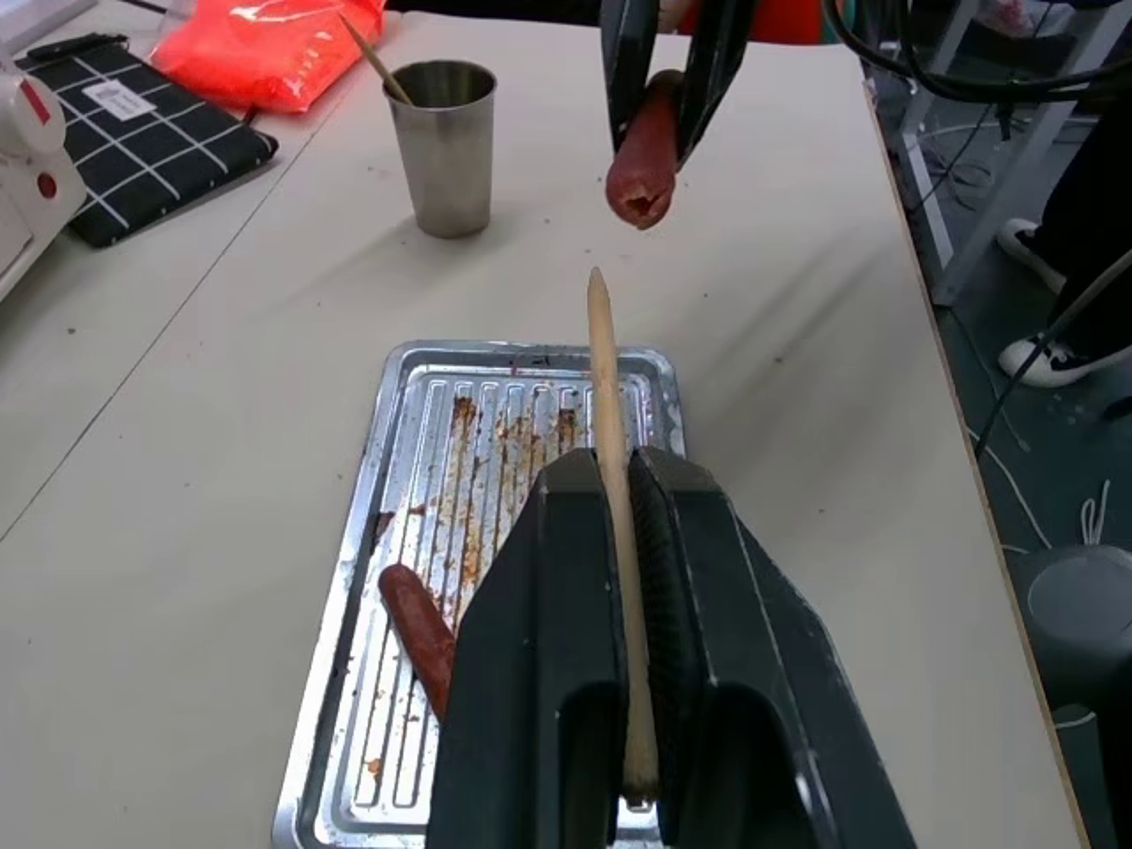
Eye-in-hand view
the cup at column 443, row 145 how wide
Use inches. Leave out the unit.
=> 2.0
how big is the cup at column 443, row 145 lengthwise
Use inches. Leave out the unit.
=> 3.8
Which is closer: the wooden skewer at column 607, row 416, the cup at column 443, row 145?
=> wooden skewer
